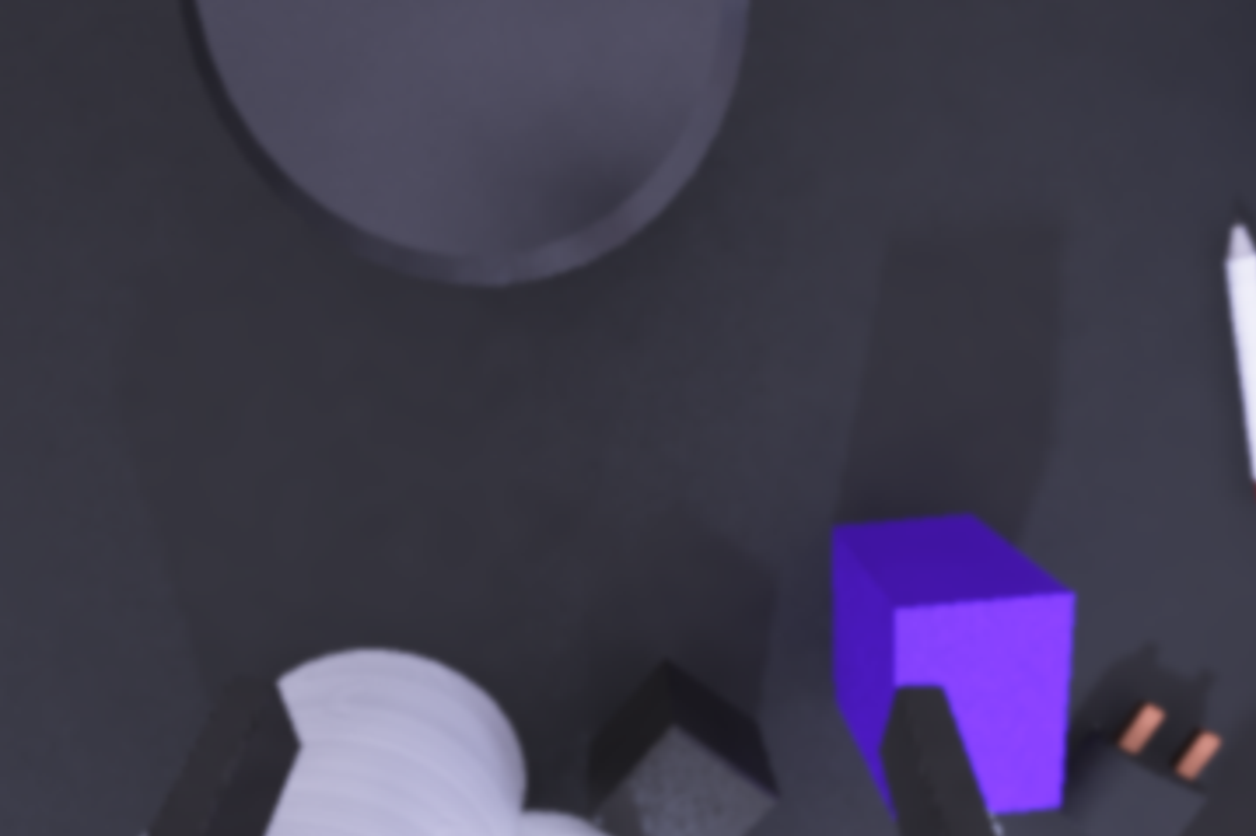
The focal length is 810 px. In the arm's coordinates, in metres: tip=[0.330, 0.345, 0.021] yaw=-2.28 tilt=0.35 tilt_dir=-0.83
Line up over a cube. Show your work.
Cube: pixel (680, 774)
Spot straight below the gripper: (597, 528)
Gap right in the image ~ 0.023 m
Gap up in the image ~ -0.056 m
Image right, in the arm's axes = (cos(yaw), sin(yaw)) = (cos(-2.28), sin(-2.28)) = (-0.651, -0.759)
Image up, in the arm's axes = (-sin(yaw), cos(yaw)) = (0.759, -0.651)
Move = gap right * image right + gap up * image up = 0.023 * (-0.651, -0.759) + (-0.056) * (0.759, -0.651) = (-0.057, 0.019) m
New position = tip + move = (0.330, 0.345) + (-0.057, 0.019) = (0.273, 0.364) m
Distance to move = sqrt((-0.057)**2 + 0.019**2) = 0.060 m
Lined up to begin with (within 0.02 m)? 0.060 >= 0.02, so no
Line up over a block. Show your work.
Block: pixel (960, 638)
Spot straight below the gripper: (597, 528)
Gap right in the image ~ 0.085 m
Gap up in the image ~ -0.007 m
Image right, in the arm's axes = (cos(yaw), sin(yaw)) = (cos(-2.28), sin(-2.28)) = (-0.651, -0.759)
Image up, in the arm's axes = (-sin(yaw), cos(yaw)) = (0.759, -0.651)
Move = gap right * image right + gap up * image up = 0.085 * (-0.651, -0.759) + (-0.007) * (0.759, -0.651) = (-0.061, -0.060) m
New position = tip + move = (0.330, 0.345) + (-0.061, -0.060) = (0.269, 0.285) m
Distance to move = sqrt((-0.061)**2 + (-0.060)**2) = 0.086 m
Lined up to begin with (within 0.02 m)? 0.086 >= 0.02, so no
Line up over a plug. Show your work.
Plug: pixel (1135, 785)
Spot straight below the gripper: (597, 528)
Gap right in the image ~ 0.162 m
Gap up in the image ~ -0.076 m
Image right, in the arm's axes = (cos(yaw), sin(yaw)) = (cos(-2.28), sin(-2.28)) = (-0.651, -0.759)
Image up, in the arm's axes = (-sin(yaw), cos(yaw)) = (0.759, -0.651)
Move = gap right * image right + gap up * image up = 0.162 * (-0.651, -0.759) + (-0.076) * (0.759, -0.651) = (-0.163, -0.073) m
New position = tip + move = (0.330, 0.345) + (-0.163, -0.073) = (0.167, 0.272) m
Distance to move = sqrt((-0.163)**2 + (-0.073)**2) = 0.179 m
Lined up to begin with (within 0.02 m)? 0.179 >= 0.02, so no
